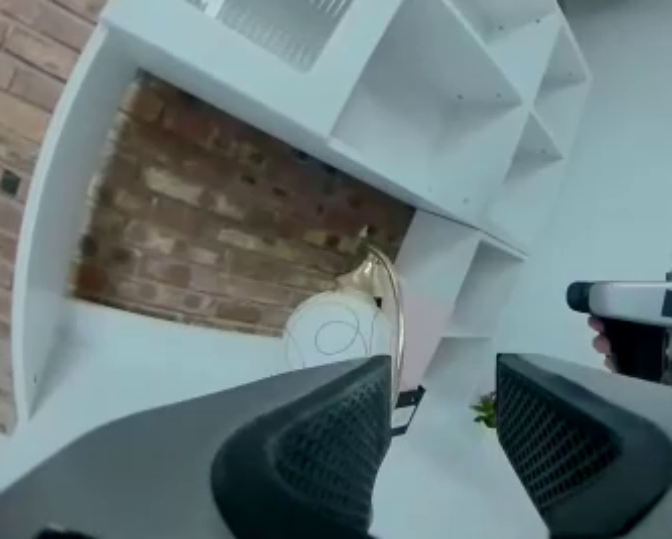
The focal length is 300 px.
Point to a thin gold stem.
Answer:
(400, 330)

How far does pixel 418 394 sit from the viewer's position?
65.1 centimetres

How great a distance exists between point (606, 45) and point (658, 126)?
0.498 meters

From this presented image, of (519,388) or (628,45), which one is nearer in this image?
(519,388)

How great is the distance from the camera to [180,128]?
58.3cm

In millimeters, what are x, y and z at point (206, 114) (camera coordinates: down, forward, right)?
(-301, 591, -282)

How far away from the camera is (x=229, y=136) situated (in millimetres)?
629

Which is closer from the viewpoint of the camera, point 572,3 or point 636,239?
point 636,239

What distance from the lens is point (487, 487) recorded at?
57.7cm

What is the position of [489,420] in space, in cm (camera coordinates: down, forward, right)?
(39.0, 66.7, 34.6)

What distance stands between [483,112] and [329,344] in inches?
26.48

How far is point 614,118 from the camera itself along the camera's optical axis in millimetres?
674

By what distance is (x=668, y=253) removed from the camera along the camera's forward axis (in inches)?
20.64

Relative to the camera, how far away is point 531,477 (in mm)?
83

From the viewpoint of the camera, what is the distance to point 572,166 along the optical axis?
79.7cm

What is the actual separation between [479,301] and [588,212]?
47.1 centimetres

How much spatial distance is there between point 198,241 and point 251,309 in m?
0.216
